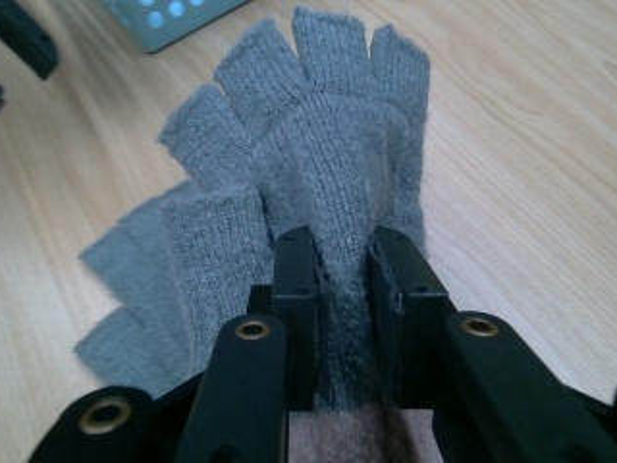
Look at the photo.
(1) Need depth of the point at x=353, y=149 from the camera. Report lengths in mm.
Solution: 109 mm
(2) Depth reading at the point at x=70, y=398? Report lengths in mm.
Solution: 181 mm
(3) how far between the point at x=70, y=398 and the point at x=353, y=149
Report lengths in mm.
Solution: 167 mm
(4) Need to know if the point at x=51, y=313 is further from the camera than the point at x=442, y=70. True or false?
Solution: false
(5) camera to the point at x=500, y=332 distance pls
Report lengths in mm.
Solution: 68 mm
